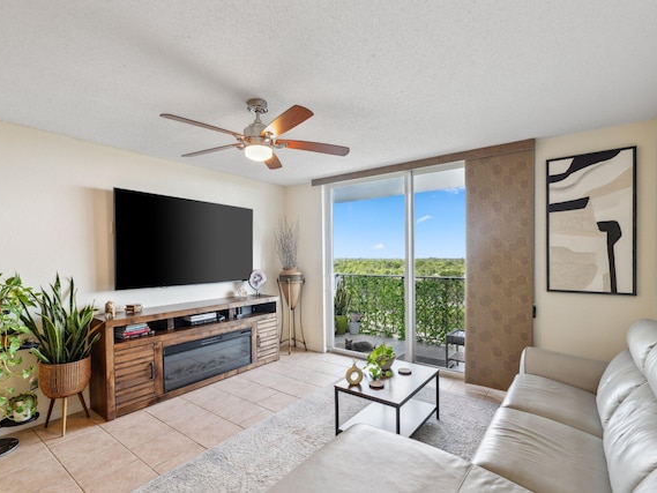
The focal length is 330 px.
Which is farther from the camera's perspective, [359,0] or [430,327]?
[430,327]

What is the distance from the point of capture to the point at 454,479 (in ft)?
4.46

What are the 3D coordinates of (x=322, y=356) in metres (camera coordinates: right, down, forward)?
(-0.08, 1.48, 4.48)

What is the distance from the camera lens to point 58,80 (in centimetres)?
191

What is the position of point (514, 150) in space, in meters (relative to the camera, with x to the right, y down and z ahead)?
(1.74, -0.90, 3.19)

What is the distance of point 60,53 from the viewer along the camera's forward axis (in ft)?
5.45

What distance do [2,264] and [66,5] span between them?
7.15 feet

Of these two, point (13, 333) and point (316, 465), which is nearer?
point (316, 465)

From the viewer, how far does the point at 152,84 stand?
200 cm

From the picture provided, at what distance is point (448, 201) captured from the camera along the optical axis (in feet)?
13.3

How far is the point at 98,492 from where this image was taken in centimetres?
188

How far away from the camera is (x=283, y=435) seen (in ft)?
8.19

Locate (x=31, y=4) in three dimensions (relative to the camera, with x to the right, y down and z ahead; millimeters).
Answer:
(-1235, -1008, 1329)

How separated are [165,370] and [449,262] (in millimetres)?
3297

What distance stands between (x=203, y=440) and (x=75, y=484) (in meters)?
0.77

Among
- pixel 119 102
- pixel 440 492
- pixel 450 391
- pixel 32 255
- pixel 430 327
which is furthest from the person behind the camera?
pixel 430 327

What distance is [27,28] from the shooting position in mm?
1471

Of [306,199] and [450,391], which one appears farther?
[306,199]

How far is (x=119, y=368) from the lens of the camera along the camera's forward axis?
9.04 feet

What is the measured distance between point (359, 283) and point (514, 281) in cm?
211

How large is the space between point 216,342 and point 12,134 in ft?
8.31

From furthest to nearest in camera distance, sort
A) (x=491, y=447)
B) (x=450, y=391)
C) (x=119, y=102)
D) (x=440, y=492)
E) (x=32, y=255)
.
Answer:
1. (x=450, y=391)
2. (x=32, y=255)
3. (x=119, y=102)
4. (x=491, y=447)
5. (x=440, y=492)

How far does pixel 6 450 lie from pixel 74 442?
400 millimetres
